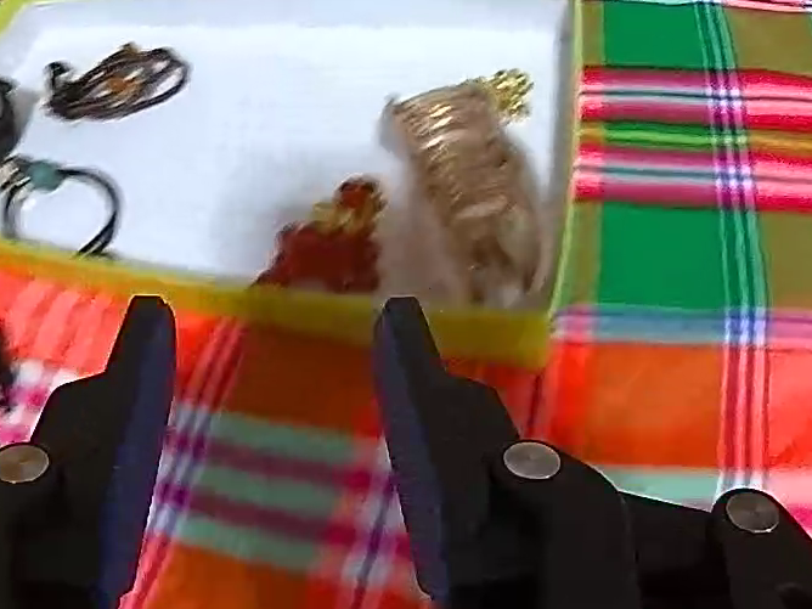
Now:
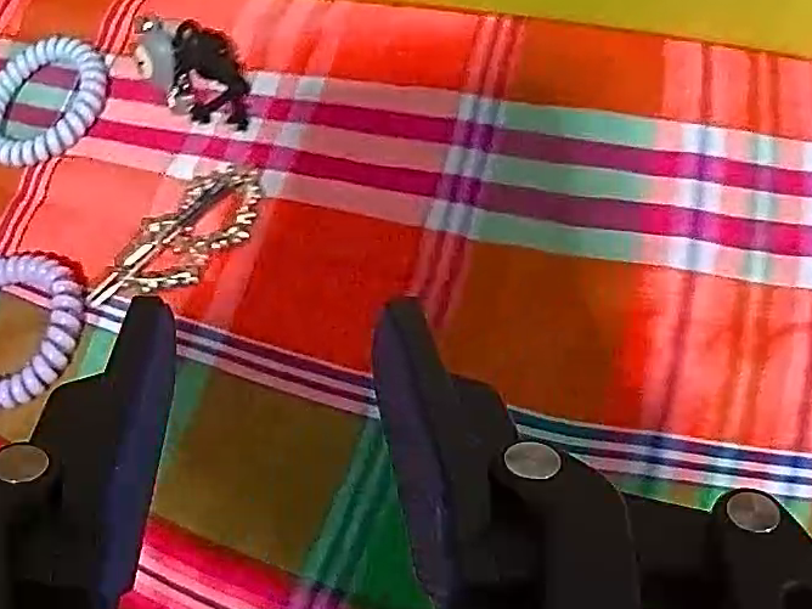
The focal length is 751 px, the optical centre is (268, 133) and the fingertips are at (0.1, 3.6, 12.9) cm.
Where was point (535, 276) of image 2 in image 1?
[221, 578]
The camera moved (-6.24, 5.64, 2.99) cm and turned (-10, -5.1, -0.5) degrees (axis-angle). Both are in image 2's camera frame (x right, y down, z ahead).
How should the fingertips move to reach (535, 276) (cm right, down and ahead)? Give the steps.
Same point in image 1: (221, 578)
Lens distortion: too large to triangulate
Depth by eye ≈ 17.6 cm
Right of the camera ≈ 6.6 cm
Down from the camera ≈ 3.6 cm
From the fingertips = (right, down, depth) − fingertips = (6.6, 3.6, 17.6) − (0.1, 3.6, 12.9) = (6.5, 0.0, 4.7) cm
Between the fingers? no
